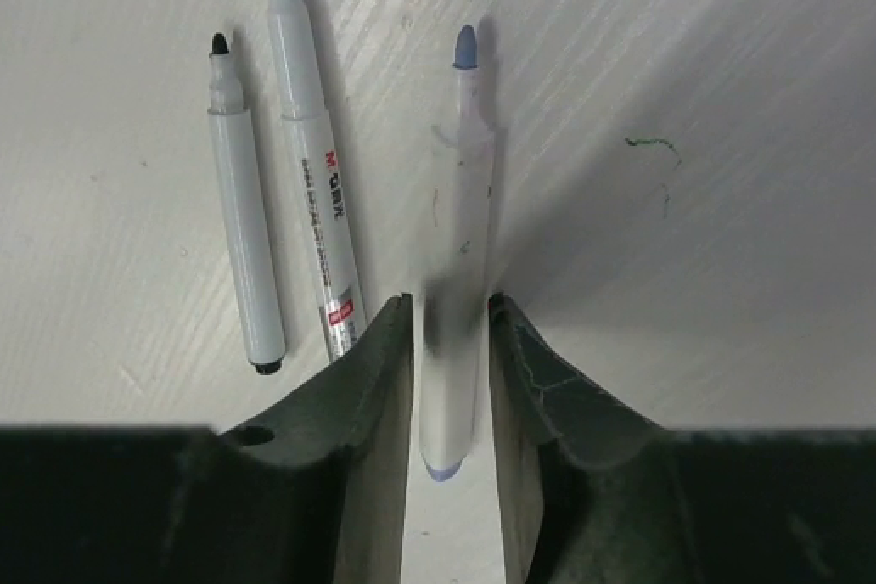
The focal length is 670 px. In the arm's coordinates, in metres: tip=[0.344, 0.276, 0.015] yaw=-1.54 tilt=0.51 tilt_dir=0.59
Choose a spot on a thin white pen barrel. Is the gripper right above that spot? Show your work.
Thin white pen barrel: at (231, 129)
Where the gripper would land: (451, 304)
Gap right in the image ≈ -0.049 m
Gap up in the image ≈ 0.038 m
Image right, in the arm's axes = (cos(yaw), sin(yaw)) = (cos(-1.54), sin(-1.54)) = (0.031, -1.000)
Image up, in the arm's axes = (-sin(yaw), cos(yaw)) = (1.000, 0.031)
Move = gap right × image right + gap up × image up = -0.049 × (0.031, -1.000) + 0.038 × (1.000, 0.031) = (0.036, 0.050) m
Target = tip + move = (0.344, 0.276) + (0.036, 0.050) = (0.380, 0.326) m
Length of the move = √(0.036² + 0.050²) = 0.062 m
Lined up (within 0.02 m)? 0.062 ≥ 0.02, so no
